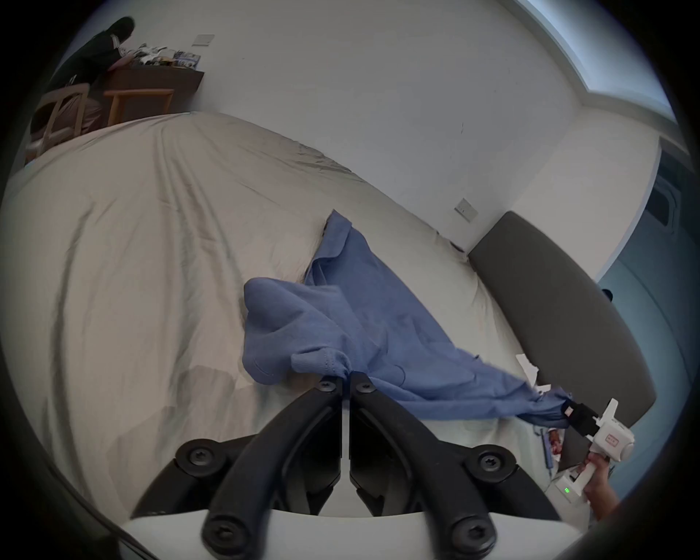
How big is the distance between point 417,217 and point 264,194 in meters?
1.106

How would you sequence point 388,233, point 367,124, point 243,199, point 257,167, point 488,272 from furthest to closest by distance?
point 488,272
point 367,124
point 388,233
point 257,167
point 243,199

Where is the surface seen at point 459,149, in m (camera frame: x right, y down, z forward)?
(0.664, -0.798, 0.980)

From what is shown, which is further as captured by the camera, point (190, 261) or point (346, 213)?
point (346, 213)

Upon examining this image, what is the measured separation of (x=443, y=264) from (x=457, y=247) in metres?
0.751

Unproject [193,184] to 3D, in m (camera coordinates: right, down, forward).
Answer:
(-0.291, -0.180, 0.286)

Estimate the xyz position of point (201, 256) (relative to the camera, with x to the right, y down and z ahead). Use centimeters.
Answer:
(-18.1, -3.1, 21.1)

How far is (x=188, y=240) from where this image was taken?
21.1cm

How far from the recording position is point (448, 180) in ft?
3.652

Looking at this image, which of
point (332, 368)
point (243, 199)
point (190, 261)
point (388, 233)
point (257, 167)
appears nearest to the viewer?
point (332, 368)

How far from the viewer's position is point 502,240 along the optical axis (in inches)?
43.79

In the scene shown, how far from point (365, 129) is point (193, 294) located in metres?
1.190

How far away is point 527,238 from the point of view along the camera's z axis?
3.036 ft

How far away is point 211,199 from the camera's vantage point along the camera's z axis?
0.944 ft

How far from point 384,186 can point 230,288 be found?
1176 mm

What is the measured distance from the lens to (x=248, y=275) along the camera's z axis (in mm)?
238

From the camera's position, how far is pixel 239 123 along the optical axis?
31.21 inches

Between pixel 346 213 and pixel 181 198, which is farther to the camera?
pixel 346 213

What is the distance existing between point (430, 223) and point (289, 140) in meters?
1.025

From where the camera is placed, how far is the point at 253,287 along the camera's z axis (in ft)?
0.616

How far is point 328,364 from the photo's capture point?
0.106m

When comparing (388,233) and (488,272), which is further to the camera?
(488,272)

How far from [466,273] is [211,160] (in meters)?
1.147
